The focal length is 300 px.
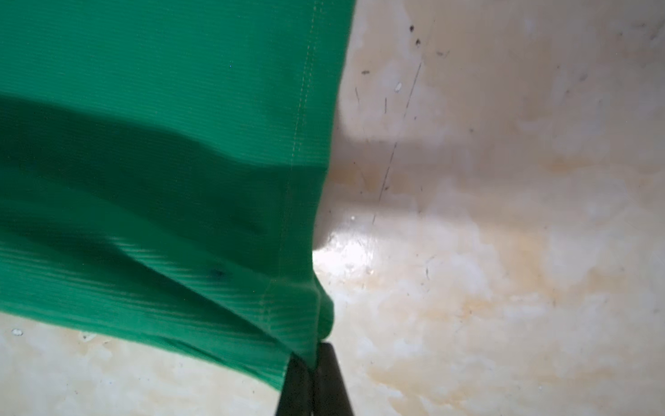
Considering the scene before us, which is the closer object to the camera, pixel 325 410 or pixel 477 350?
pixel 325 410

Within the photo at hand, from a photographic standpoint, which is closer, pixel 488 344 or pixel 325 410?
pixel 325 410

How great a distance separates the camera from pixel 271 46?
0.382ft

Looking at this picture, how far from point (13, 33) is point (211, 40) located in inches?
3.15

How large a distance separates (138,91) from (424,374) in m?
0.191

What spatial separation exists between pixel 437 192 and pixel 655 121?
0.278 feet

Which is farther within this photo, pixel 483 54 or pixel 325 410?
pixel 483 54

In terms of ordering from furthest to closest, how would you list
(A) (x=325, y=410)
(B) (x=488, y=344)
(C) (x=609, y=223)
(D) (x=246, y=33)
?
1. (B) (x=488, y=344)
2. (C) (x=609, y=223)
3. (D) (x=246, y=33)
4. (A) (x=325, y=410)

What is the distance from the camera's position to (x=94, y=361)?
18.8 centimetres

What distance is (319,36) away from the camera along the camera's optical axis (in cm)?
11.9

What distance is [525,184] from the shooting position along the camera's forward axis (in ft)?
0.453

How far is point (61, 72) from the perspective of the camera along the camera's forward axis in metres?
0.112

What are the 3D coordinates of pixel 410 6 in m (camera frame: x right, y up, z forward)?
(0.030, 0.073, 0.118)

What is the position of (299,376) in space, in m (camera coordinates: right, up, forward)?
(-0.009, -0.040, 0.079)

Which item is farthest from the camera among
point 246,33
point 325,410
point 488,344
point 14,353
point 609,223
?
point 14,353

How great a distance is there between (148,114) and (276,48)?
0.058 metres

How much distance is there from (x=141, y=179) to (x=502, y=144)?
0.155 m

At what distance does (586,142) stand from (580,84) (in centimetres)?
2.3

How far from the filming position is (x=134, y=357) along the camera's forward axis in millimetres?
184

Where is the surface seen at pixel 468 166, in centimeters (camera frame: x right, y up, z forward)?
(5.9, 1.7, 13.7)

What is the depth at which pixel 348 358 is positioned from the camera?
0.174 meters

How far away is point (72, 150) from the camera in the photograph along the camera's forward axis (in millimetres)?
119

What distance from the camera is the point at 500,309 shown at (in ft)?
0.520
